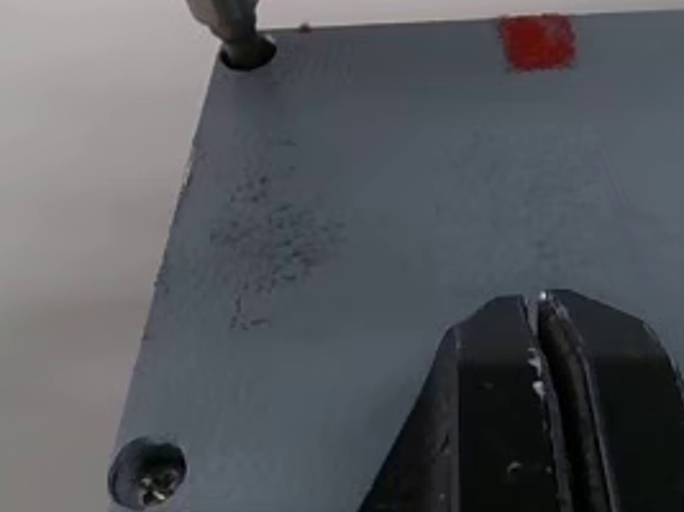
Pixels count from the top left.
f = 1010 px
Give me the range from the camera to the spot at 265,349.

Maybe 0.107 meters.

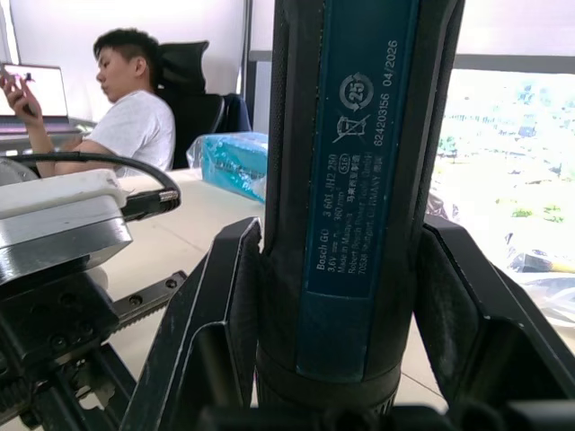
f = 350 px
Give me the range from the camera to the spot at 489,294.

Maybe 0.060 meters.

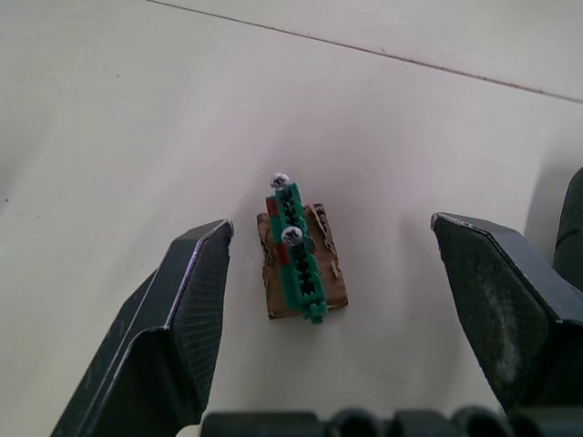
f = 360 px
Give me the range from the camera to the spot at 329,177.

Maybe 0.140 meters.

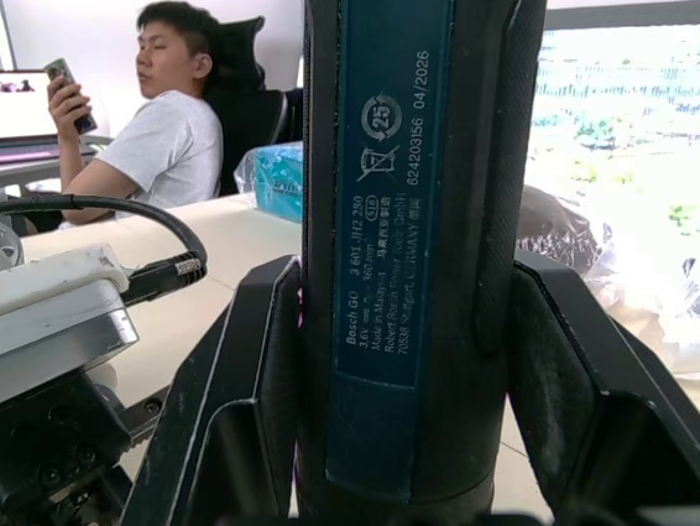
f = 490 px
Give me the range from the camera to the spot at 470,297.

Maybe 0.073 meters.

